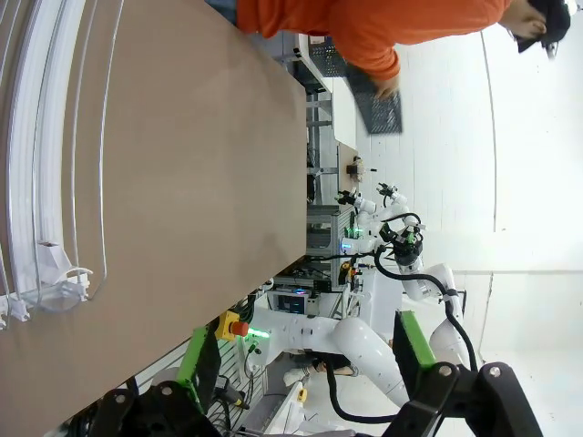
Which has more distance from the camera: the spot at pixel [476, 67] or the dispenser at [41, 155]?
spot at pixel [476, 67]

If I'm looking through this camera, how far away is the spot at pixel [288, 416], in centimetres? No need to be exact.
111

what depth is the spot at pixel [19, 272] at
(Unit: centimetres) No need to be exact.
23

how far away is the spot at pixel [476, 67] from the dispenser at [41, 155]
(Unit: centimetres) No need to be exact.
475

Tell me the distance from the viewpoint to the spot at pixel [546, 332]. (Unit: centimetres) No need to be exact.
351

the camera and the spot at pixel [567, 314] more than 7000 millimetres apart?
No.

